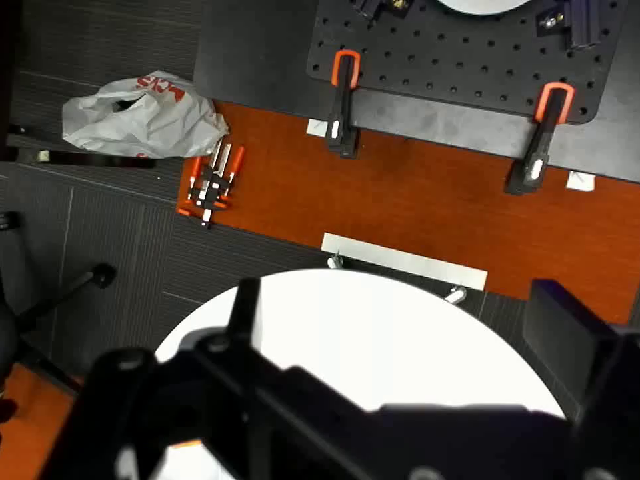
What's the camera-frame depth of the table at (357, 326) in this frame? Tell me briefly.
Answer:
Depth: 60 centimetres.
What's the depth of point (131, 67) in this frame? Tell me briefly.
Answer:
Depth: 141 centimetres.
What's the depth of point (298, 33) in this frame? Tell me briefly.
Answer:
Depth: 63 centimetres.
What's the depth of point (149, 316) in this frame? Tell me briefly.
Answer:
Depth: 150 centimetres.
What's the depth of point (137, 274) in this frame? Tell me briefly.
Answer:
Depth: 148 centimetres.
